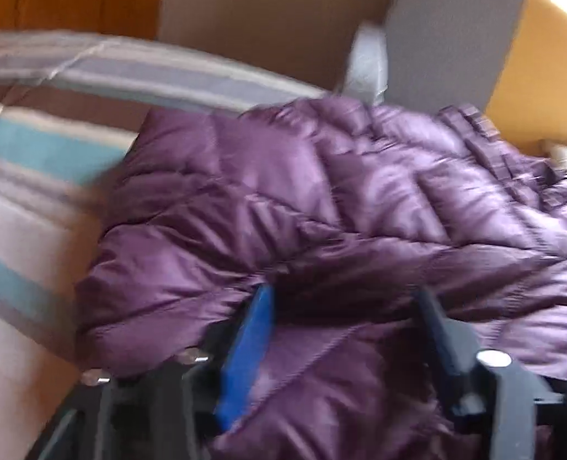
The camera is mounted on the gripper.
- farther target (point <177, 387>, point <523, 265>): Point <523, 265>.
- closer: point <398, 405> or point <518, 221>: Point <398, 405>.
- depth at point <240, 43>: 48.9 in.
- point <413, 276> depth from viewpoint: 4.7 in.
